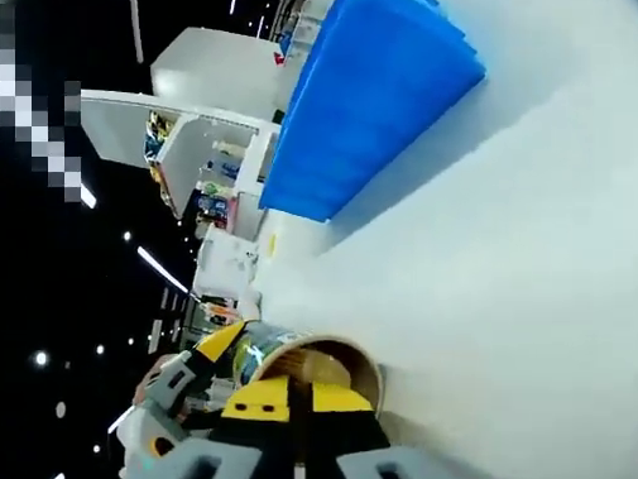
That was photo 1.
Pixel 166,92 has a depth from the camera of 2506mm.
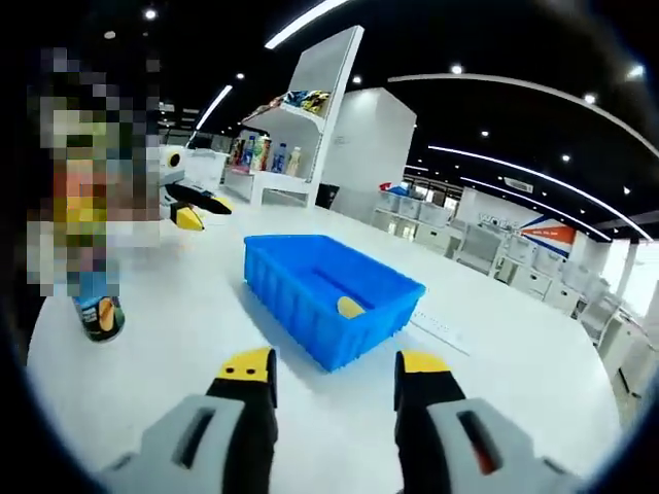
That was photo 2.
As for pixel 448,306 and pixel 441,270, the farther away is pixel 441,270.
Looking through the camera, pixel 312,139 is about 1147mm away.
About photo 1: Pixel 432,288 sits 112mm from the camera.
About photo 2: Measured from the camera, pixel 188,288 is 260mm away.
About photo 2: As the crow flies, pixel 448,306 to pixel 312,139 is 1127mm.
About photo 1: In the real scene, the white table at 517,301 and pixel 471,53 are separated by 115mm, point to point.
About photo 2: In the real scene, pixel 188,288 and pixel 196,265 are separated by 76mm, point to point.
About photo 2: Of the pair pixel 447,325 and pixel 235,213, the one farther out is pixel 235,213.
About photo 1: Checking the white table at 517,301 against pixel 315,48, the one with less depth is the white table at 517,301.
